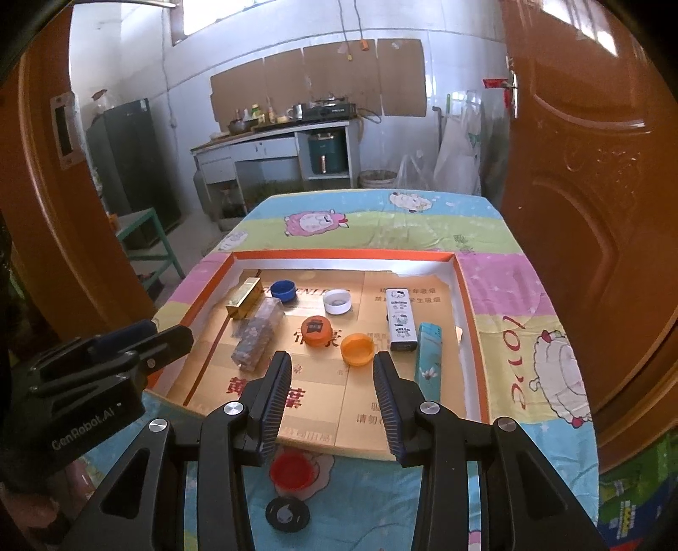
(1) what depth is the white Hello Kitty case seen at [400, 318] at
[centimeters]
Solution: Around 24.7 cm.
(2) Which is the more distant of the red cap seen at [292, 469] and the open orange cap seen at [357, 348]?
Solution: The open orange cap.
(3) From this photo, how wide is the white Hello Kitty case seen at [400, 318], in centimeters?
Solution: Around 2.6 cm.
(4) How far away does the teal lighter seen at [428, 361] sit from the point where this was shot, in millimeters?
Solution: Around 208 mm.
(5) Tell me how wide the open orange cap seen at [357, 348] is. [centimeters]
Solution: Around 3.1 cm.
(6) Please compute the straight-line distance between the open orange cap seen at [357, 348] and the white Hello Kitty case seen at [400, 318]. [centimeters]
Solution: Around 5.2 cm.
